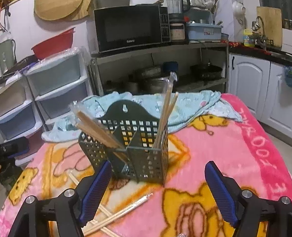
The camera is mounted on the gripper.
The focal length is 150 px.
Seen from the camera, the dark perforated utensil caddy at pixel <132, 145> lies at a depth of 0.279 m.
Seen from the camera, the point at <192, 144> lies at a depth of 0.385 m.
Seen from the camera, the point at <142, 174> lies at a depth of 0.291 m.
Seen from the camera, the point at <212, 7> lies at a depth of 1.075 m.
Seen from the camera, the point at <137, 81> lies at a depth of 1.103 m.
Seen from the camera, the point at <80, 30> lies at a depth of 0.886 m.
